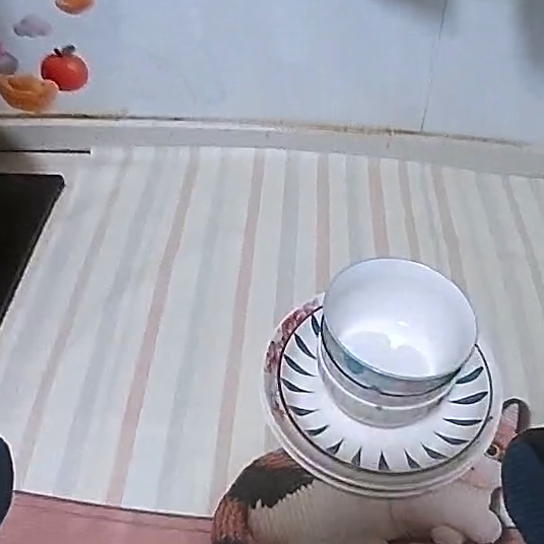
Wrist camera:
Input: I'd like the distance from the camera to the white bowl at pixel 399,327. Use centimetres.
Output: 48.3 centimetres
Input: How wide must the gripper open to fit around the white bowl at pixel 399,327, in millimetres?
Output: 115 millimetres
